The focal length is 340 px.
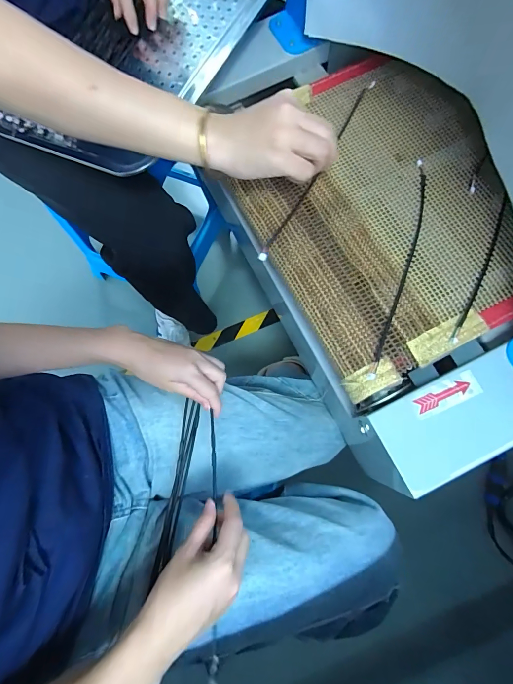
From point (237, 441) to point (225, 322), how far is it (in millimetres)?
574

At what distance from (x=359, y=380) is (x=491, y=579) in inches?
31.76

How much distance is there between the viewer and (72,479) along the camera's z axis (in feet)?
1.123

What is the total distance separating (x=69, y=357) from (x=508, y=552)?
104.3 cm

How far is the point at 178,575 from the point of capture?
28.1cm

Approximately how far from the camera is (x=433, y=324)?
1.205 ft

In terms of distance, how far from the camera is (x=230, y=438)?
448 mm

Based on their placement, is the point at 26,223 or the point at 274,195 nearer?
the point at 274,195

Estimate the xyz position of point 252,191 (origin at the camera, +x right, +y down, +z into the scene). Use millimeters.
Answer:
(-5, -188, 425)

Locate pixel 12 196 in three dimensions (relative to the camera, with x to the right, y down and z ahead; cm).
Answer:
(-124.9, -74.2, 174.6)

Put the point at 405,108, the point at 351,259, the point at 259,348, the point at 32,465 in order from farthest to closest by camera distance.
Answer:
the point at 259,348 → the point at 405,108 → the point at 351,259 → the point at 32,465

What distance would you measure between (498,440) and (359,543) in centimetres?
18.1

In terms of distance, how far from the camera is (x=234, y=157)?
0.340m

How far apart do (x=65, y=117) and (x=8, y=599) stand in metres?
0.403

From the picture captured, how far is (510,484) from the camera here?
875mm

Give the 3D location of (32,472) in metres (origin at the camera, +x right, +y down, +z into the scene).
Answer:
(-0.202, 0.118, 0.308)

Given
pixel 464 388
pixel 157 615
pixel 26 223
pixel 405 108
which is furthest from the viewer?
pixel 26 223

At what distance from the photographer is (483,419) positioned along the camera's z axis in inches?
13.20

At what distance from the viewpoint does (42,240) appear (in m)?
1.845

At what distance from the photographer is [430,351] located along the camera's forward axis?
0.359 m

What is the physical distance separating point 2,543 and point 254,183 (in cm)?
43.4

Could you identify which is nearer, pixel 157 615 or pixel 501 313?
pixel 157 615

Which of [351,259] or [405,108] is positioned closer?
[351,259]
